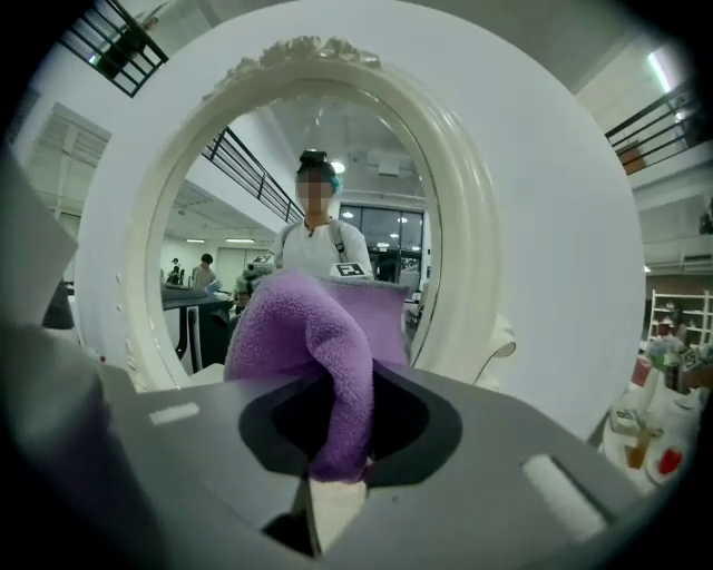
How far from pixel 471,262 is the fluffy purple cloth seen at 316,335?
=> 5.5 inches
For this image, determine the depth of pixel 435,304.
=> 6.1 inches
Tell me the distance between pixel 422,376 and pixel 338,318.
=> 2.1 inches
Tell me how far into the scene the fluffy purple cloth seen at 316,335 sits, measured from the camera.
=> 3.4 inches
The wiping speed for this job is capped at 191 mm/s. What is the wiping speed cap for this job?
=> 191 mm/s
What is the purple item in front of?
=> The purple cloth is in front of the mirror.
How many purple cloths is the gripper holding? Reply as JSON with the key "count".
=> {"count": 1}
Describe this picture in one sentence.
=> A gripper holds a fluffy purple cloth in front of an oval mirror with a pale ornate frame, which reflects a person in a white top in a large indoor room.
